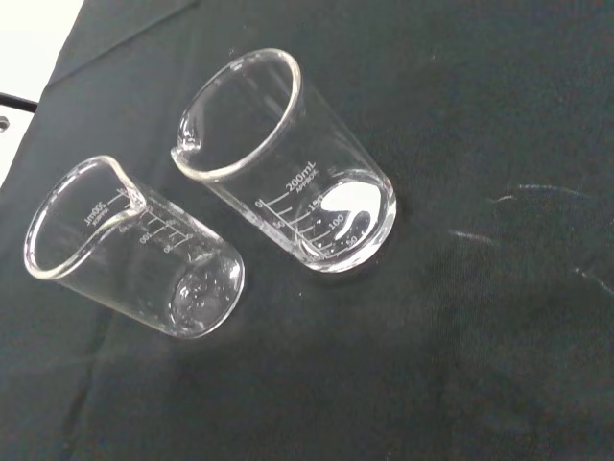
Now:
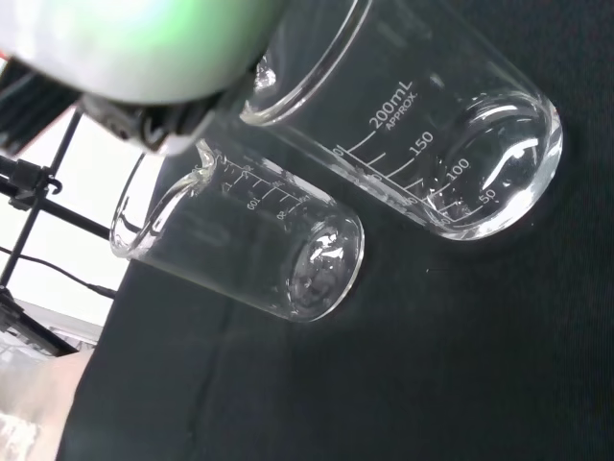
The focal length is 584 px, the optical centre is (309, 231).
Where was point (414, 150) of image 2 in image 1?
[311, 207]
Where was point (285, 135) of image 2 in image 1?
[217, 190]
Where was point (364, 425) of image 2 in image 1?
[251, 414]
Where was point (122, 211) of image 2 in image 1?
[34, 240]
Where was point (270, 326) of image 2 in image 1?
[151, 344]
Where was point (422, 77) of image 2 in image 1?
[320, 159]
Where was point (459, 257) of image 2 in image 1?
[325, 284]
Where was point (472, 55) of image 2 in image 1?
[348, 146]
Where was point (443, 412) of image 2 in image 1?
[318, 395]
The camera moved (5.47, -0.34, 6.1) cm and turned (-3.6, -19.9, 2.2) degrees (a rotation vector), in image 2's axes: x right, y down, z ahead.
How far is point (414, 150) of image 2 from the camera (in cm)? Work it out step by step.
Same point in image 1: (311, 207)
Lens distortion: small
With the camera's turn undone = (311, 207) rotated by (3.6, 19.9, -2.2) degrees = (521, 163)
Parallax in x = 521 - 414 = 107 px
Pixels from centre = 521 - 309 = 212 px
Depth = (focal length · move right - pixels from centre · move ahead) / parallax = (584 · 5.47 - 212 · 6.1) / 107 = (3194.48 - 1293.2) / 107 = 1901.28 / 107 = 17.8 cm
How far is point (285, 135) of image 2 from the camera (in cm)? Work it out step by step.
Same point in image 1: (217, 190)
Lens distortion: small
With the camera's turn undone = (217, 190) rotated by (3.6, 19.9, -2.2) degrees = (420, 152)
Parallax in x = 420 - 285 = 135 px
Pixels from centre = 420 - 309 = 111 px
Depth = (focal length · move right - pixels from centre · move ahead) / parallax = (584 · 5.47 - 111 · 6.1) / 135 = (3194.48 - 677.1) / 135 = 2517.38 / 135 = 18.6 cm
